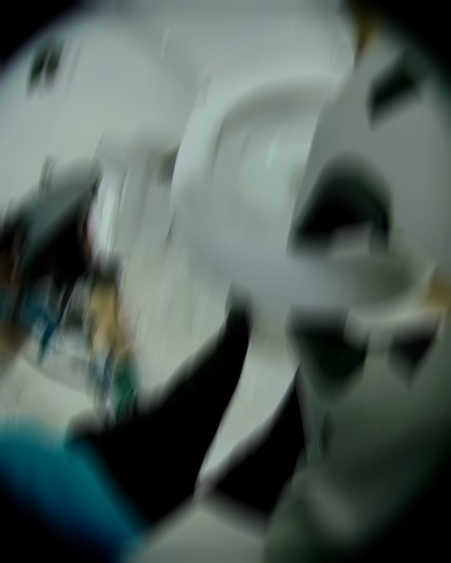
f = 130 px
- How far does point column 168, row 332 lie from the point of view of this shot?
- About 105.5 cm
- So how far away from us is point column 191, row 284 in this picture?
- About 85.5 cm
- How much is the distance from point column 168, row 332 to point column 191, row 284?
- About 54.3 cm
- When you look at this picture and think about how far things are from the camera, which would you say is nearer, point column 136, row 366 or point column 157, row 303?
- Point column 157, row 303
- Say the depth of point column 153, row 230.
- About 85.2 cm
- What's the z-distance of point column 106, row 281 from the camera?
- About 140.9 cm
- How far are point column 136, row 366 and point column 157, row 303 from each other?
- About 162.8 cm
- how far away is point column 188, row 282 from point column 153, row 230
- About 45.8 cm
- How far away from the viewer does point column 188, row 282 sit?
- About 86.8 cm
